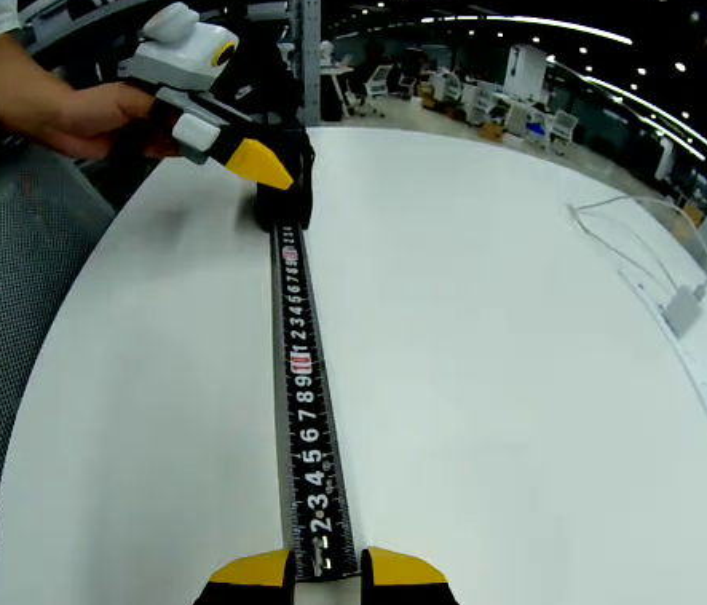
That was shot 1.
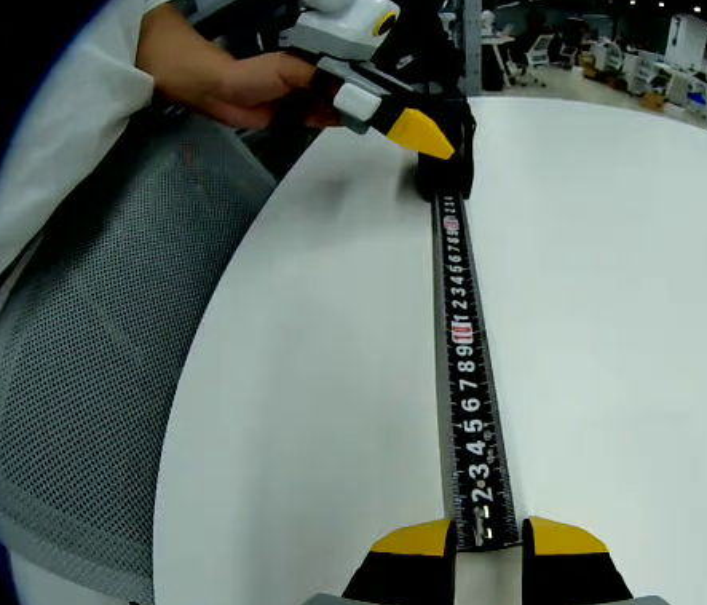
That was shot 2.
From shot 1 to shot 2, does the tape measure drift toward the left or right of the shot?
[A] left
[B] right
B
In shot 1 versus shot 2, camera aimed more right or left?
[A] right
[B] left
A
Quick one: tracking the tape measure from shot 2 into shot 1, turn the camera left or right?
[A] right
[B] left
B
